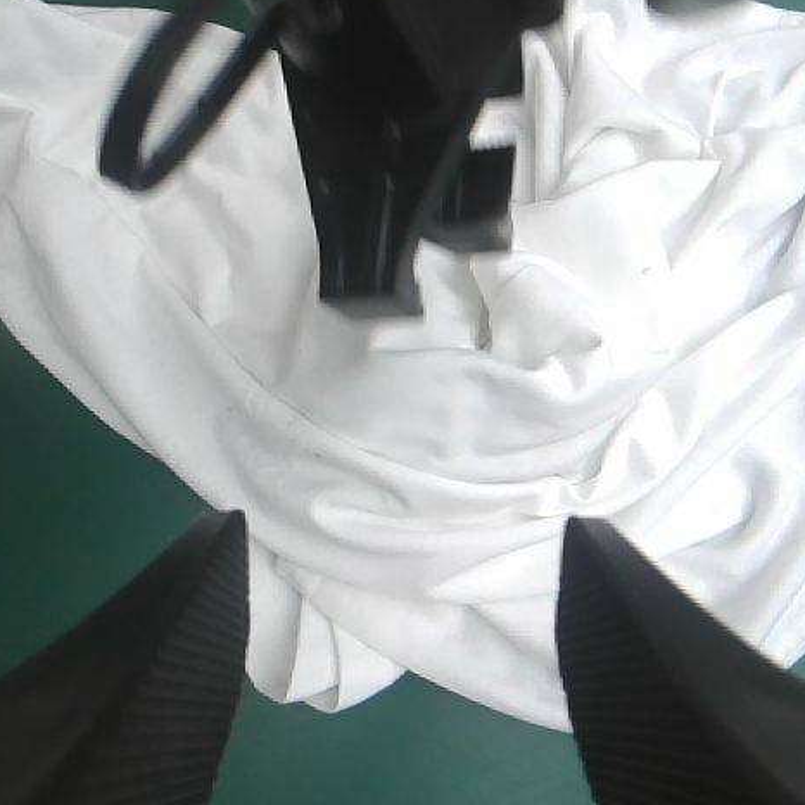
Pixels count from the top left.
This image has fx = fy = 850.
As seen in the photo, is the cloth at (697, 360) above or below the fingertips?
above

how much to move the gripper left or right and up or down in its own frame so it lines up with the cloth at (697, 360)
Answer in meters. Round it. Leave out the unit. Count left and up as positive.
-0.13, -0.06

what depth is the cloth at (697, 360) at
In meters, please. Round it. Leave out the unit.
0.37

